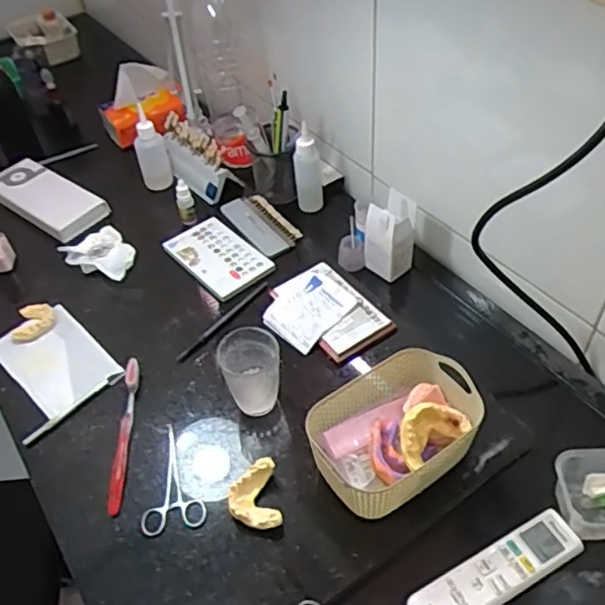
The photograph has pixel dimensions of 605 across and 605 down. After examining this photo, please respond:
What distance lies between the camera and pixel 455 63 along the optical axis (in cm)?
101.1

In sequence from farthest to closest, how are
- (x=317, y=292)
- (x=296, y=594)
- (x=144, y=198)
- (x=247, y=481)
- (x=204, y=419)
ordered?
(x=144, y=198) → (x=317, y=292) → (x=204, y=419) → (x=247, y=481) → (x=296, y=594)

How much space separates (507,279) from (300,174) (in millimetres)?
374

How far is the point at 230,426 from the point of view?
2.389ft

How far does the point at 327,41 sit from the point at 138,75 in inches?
16.40

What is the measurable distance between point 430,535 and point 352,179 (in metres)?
0.614

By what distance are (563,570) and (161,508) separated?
1.323 ft

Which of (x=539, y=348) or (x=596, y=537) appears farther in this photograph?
(x=539, y=348)

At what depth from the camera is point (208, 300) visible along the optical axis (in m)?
0.873

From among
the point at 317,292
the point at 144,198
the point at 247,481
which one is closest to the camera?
the point at 247,481

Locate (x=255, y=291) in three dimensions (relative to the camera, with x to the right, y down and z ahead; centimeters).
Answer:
(-6.6, -1.5, 85.8)

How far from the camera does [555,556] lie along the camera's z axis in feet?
1.939

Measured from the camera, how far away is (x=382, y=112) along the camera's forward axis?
3.326ft

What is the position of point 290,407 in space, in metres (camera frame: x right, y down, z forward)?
(-0.015, 0.130, 0.763)

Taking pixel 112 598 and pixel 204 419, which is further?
pixel 204 419

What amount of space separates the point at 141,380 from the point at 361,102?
25.77 inches

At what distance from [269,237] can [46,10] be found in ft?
3.740

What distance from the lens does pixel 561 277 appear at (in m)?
0.711

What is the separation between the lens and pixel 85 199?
1025mm

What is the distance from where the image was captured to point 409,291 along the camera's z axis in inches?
35.30

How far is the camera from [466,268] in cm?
88.3

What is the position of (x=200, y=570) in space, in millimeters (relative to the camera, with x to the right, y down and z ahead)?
(-99, 261, 603)
